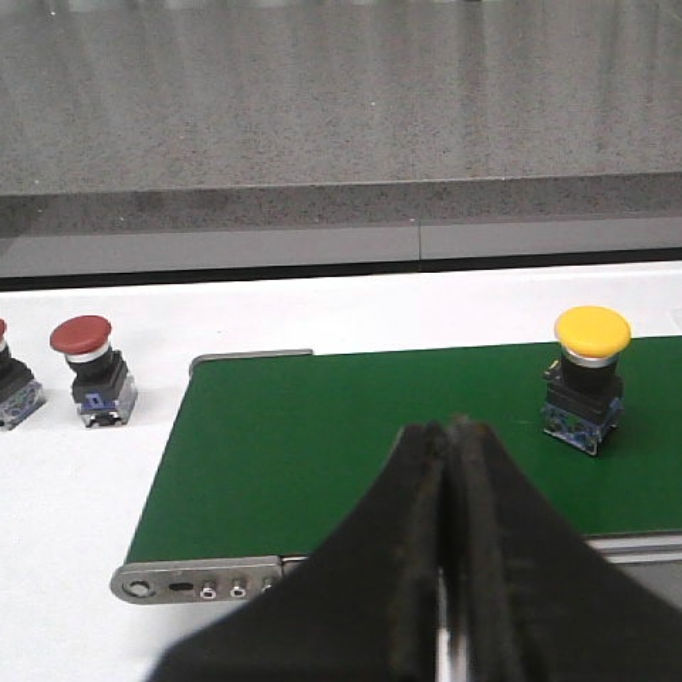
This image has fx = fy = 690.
In the camera view, which way is the yellow button @ (590, 330) from the red button @ (81, 334): left or right?
right
Is the yellow button @ (590, 330) over 60 mm across? True or false?
false
Is the measured width of the red button @ (81, 334) above 70 mm? True or false?
false
